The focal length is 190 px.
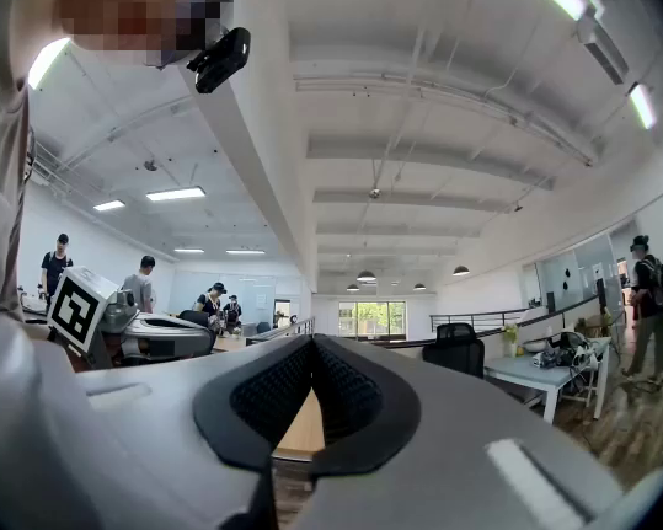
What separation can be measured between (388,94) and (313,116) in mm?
1058

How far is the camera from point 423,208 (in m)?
4.50

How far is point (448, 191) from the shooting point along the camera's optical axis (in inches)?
152.52

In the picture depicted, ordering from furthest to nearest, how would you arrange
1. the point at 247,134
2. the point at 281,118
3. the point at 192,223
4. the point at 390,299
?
1. the point at 390,299
2. the point at 192,223
3. the point at 281,118
4. the point at 247,134

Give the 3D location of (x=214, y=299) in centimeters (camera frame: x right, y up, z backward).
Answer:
(-184.3, -58.0, -263.2)

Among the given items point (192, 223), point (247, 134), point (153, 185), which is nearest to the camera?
point (247, 134)

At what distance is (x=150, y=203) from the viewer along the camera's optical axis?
3.63 meters

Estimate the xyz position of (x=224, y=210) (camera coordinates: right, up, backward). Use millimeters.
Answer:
(-2834, 1410, -4339)

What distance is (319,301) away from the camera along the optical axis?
22.665 ft

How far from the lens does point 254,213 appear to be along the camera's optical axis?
4.54 metres

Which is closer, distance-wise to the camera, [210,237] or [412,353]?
[412,353]

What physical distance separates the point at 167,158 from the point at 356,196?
13.041 feet

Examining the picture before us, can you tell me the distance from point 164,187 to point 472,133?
240.20 inches

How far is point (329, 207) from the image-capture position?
14.676 ft

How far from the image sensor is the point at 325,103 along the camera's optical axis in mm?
1883

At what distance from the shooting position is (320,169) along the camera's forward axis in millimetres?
3234

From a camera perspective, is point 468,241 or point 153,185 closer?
point 153,185

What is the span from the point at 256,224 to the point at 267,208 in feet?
12.94

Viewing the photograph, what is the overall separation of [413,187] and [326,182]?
6.463 ft

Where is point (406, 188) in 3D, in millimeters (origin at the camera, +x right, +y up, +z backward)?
(1724, 1697, -3886)

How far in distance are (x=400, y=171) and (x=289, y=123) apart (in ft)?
6.01

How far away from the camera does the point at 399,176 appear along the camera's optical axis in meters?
2.72

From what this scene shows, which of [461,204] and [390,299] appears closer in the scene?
[461,204]
